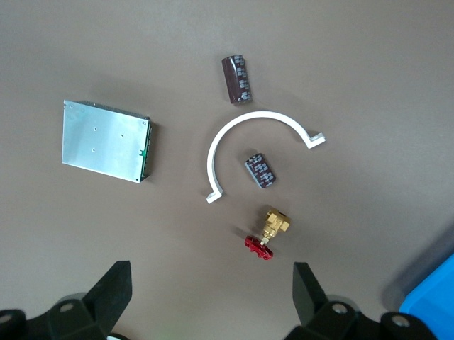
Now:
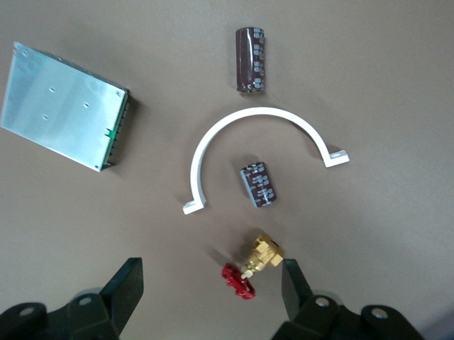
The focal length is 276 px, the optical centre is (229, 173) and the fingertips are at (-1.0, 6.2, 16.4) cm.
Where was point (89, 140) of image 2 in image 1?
[128, 161]
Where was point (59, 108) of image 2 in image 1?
[102, 141]
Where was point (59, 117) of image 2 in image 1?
[103, 148]
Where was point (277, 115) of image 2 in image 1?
[264, 116]
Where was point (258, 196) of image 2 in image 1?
[261, 179]
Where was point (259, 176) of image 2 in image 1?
[259, 165]
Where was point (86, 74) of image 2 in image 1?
[117, 112]
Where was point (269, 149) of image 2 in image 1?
[264, 142]
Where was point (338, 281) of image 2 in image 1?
[337, 234]
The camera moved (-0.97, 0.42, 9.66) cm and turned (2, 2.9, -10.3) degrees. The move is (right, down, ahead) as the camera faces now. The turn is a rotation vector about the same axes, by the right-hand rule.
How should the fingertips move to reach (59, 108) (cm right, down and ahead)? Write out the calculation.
Match in image 1: (102, 141)
Lens distortion: small
Corrected for the turn = (102, 141) rotated by (-2, -2.9, 10.3) degrees = (93, 126)
Shift in x = 93 - 59 = 34 px
Pixels from centre = 93 - 229 = -136 px
Depth = (focal length * move right - pixels from centre * move ahead) / shift = (276 * (-0.97) - (-136) * 9.66) / 34 = (-267.72 - (-1313.76)) / 34 = 1046.04 / 34 = 30.8 cm
Right of the camera ≈ -19.2 cm
Down from the camera ≈ -7.3 cm
From the fingertips = (right, down, depth) - fingertips = (-19.2, -7.3, 30.8) - (-1.0, 6.2, 16.4) = (-18.2, -13.5, 14.4) cm
Between the fingers? no
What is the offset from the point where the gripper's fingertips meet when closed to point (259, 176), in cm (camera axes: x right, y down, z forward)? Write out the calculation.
Match in image 1: (259, 165)
Lens distortion: small
Corrected for the turn = (259, 165) rotated by (-2, -2.9, 10.3) degrees = (245, 179)
Shift in x = 245 - 259 = -14 px
Pixels from centre = 245 - 229 = 16 px
Depth = (focal length * move right - pixels from centre * move ahead) / shift = (276 * (-0.97) - 16 * 9.66) / (-14) = (-267.72 - 154.56) / (-14) = -422.28 / (-14) = 30.2 cm
Right of the camera = (x - centre x) * depth / focal length = (259 - 229) * 30.2 / 276 = 3.3 cm
Down from the camera = (y - centre y) * depth / focal length = (176 - 173) * 30.2 / 276 = 0.3 cm
From the fingertips = (right, down, depth) - fingertips = (3.3, 0.3, 30.2) - (-1.0, 6.2, 16.4) = (4.3, -5.9, 13.8) cm
Between the fingers? no
